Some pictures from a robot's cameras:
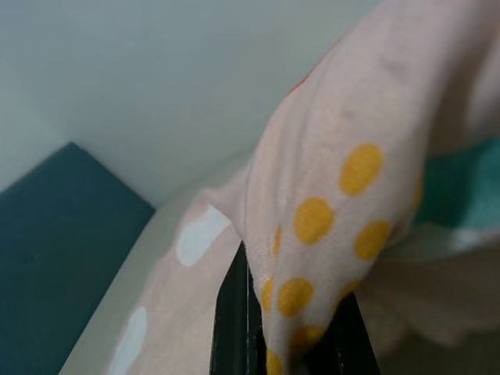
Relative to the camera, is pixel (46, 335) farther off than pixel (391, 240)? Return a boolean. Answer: True
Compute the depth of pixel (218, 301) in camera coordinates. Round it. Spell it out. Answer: Seven centimetres
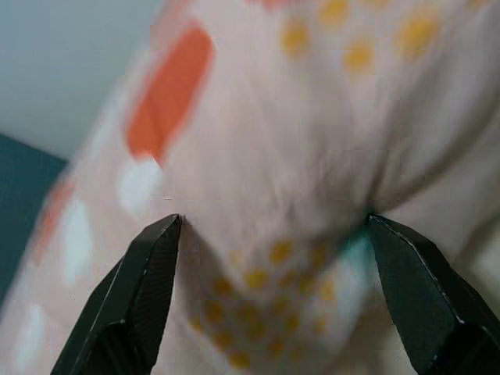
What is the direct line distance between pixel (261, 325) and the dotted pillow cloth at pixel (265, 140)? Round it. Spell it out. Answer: Seven centimetres
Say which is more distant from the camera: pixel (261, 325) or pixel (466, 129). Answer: Pixel (261, 325)
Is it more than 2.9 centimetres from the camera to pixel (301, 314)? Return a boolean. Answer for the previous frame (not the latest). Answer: True
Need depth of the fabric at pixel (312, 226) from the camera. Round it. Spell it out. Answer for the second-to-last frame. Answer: Six centimetres
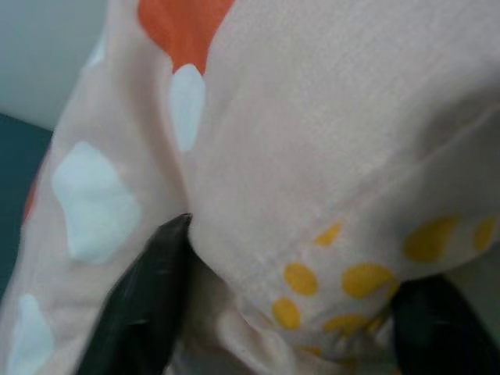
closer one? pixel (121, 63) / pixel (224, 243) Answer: Pixel (224, 243)
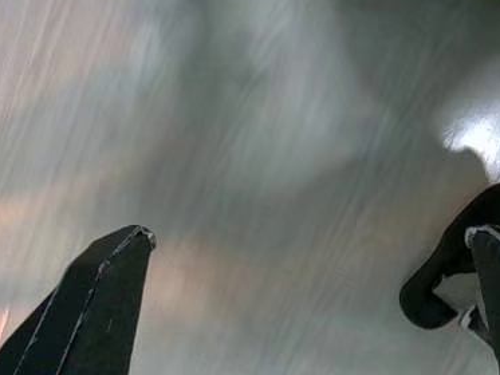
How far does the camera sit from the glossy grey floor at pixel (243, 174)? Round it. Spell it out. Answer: Sixty-four centimetres
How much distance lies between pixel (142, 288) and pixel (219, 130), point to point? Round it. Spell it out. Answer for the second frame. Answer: Five centimetres
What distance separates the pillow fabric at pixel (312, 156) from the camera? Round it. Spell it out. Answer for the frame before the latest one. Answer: Six centimetres
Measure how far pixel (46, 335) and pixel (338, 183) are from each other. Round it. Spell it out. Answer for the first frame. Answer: One hundred seven centimetres
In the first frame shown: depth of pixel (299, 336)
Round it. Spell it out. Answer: Six centimetres
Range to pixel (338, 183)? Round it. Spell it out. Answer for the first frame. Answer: Six centimetres
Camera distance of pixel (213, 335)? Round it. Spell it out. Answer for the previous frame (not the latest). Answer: Nine centimetres
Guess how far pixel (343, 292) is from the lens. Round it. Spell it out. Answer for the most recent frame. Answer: Sixty-four centimetres
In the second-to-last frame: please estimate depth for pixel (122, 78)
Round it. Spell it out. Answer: Eleven centimetres
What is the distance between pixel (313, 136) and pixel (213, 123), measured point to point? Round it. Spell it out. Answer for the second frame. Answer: Three centimetres
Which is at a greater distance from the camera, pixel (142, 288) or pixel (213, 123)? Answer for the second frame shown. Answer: Pixel (213, 123)
